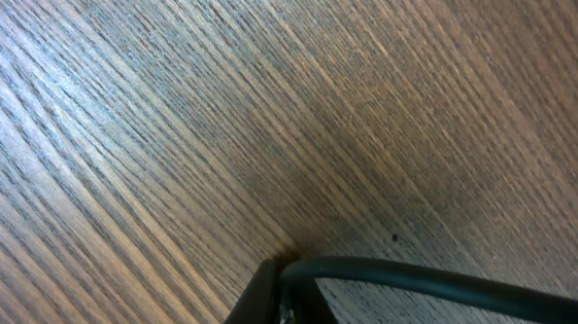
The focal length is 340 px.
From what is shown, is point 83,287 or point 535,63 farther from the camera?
point 83,287

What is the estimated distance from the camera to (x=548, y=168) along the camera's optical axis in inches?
3.46

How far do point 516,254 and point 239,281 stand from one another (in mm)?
80

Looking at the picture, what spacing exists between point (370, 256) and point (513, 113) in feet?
0.175

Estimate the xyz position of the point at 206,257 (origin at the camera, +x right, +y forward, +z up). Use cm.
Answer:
(-2.4, 9.8, -2.8)

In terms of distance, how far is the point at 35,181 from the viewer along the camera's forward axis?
0.307 feet

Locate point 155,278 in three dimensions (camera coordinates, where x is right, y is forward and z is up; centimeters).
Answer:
(-4.1, 10.1, -3.5)

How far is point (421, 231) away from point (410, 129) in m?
0.030

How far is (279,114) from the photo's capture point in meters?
0.087

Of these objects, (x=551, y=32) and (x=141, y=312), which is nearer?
(x=551, y=32)

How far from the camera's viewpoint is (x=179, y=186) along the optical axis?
0.093 meters

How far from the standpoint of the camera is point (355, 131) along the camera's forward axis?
8.7 cm

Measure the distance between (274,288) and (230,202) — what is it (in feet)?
0.087

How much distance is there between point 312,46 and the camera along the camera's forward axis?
8.2 cm

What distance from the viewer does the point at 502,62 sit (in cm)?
8.2

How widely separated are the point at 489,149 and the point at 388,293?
0.163 feet

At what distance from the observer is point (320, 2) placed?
3.14 inches

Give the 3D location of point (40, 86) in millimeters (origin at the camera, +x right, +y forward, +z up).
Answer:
(-65, 87, 20)

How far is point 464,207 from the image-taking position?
0.091 m

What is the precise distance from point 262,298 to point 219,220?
31 mm

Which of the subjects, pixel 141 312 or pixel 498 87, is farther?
pixel 141 312
